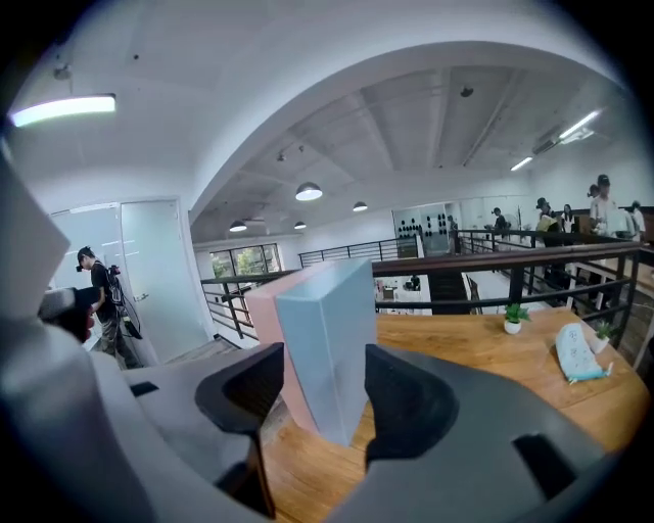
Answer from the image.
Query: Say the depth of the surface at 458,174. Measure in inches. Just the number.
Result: 157.4
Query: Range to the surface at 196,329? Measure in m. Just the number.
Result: 1.908
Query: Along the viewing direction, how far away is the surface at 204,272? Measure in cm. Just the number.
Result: 456.4
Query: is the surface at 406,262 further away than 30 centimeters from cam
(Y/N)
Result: Y.
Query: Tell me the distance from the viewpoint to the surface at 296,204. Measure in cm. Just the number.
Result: 631.9
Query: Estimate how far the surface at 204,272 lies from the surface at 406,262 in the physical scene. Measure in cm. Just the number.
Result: 600.1
